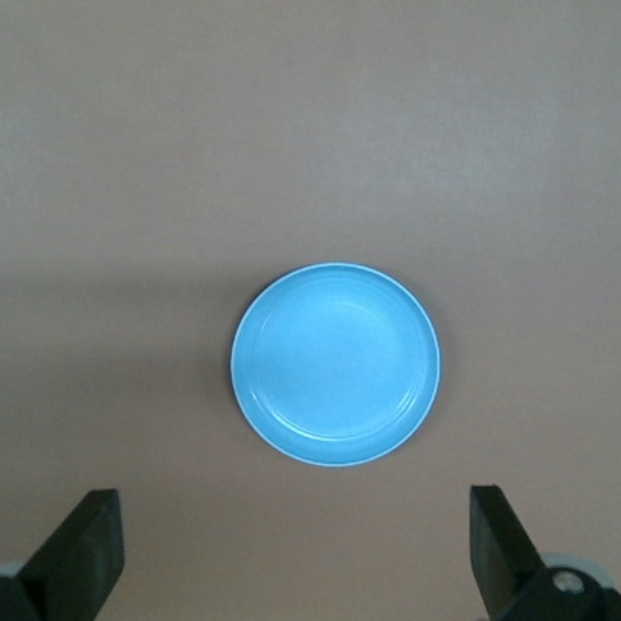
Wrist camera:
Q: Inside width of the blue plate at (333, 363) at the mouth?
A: approximately 186mm
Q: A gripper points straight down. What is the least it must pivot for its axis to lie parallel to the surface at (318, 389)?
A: approximately 89°
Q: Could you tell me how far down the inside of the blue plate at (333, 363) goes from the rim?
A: approximately 19mm
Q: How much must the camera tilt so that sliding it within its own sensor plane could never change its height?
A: approximately 10°
